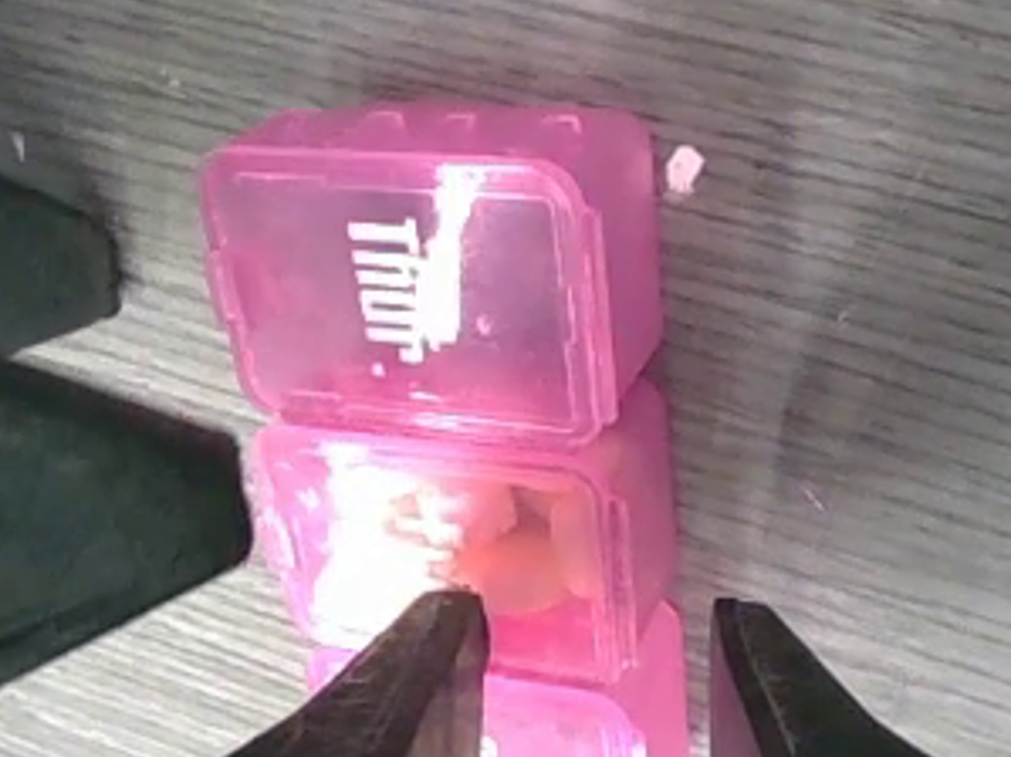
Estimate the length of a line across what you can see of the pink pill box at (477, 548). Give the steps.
Physical size ≈ 4.2 cm
Endpoints: (279, 571), (672, 526)
Size in pixels = sqrt((672 - 279)^2 + (571 - 526)^2) = 396 px
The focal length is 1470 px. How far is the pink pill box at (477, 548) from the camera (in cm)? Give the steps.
Depth = focal length * physical size / size in pixels = 1470 * 4.2 / 396 = 15.6 cm
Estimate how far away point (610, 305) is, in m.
0.130
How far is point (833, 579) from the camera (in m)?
0.160
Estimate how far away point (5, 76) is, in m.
0.164
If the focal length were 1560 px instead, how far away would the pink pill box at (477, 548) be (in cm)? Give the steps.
Depth = focal length * physical size / size in pixels = 1560 * 4.2 / 396 = 16.5 cm
